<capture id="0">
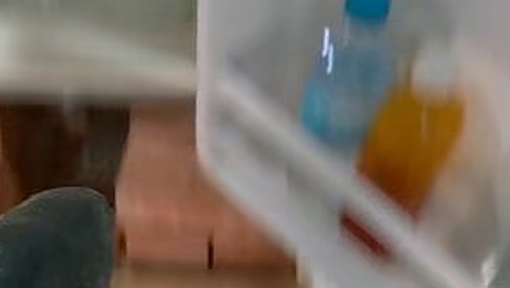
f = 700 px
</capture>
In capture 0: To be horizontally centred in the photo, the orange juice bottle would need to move left.
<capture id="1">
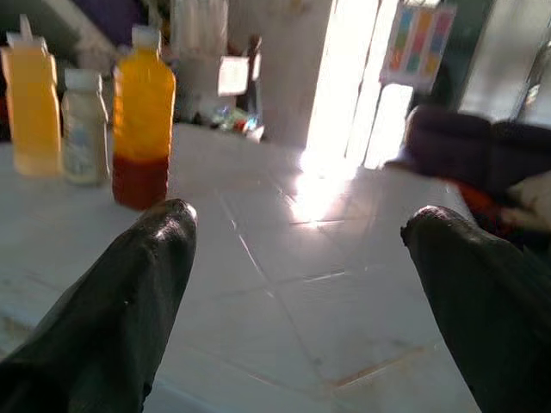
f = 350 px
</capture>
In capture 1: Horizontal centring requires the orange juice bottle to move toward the right.
